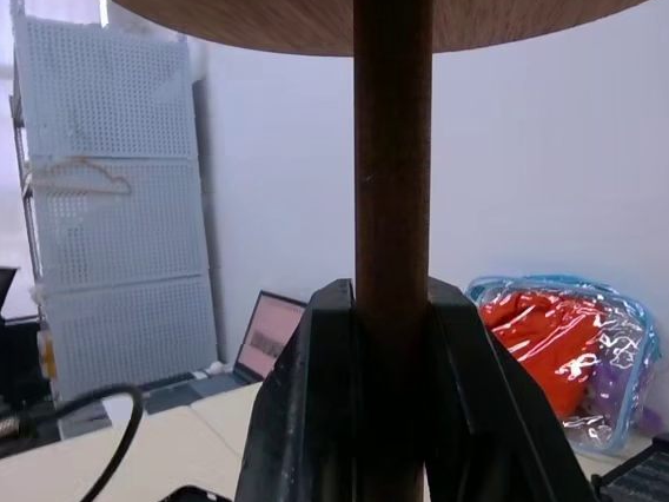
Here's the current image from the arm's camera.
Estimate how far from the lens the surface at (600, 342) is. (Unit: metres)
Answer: Around 0.566 m.
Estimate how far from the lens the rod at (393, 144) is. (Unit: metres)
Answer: Around 0.074 m.
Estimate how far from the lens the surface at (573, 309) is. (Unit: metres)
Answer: Around 0.599 m.
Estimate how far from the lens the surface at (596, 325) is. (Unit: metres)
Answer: Around 0.574 m.
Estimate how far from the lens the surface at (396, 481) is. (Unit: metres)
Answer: Around 0.078 m.
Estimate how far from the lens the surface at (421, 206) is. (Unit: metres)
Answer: Around 0.075 m.
